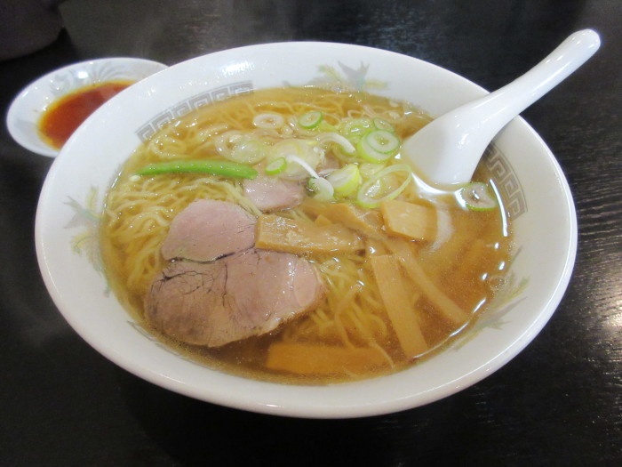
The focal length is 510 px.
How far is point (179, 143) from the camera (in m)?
0.24
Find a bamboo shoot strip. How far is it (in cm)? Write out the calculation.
Location: (322, 358)
Edge pixels: (267, 357), (386, 362)
Size in the image = √((386 - 267)² + (362 - 357)²) = 119 px
Actual size ≈ 4.1 cm
Depth = focal length × actual size / size in the image = 510 × 4.1 / 119 = 17.6 cm
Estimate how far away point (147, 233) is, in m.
0.21
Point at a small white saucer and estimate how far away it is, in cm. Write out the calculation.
Location: (63, 86)
Edge pixels: (8, 127), (155, 61)
Size in the image = √((155 - 8)² + (127 - 61)²) = 161 px
Actual size ≈ 9.6 cm
Depth = focal length × actual size / size in the image = 510 × 9.6 / 161 = 30.4 cm
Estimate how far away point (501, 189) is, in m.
0.21
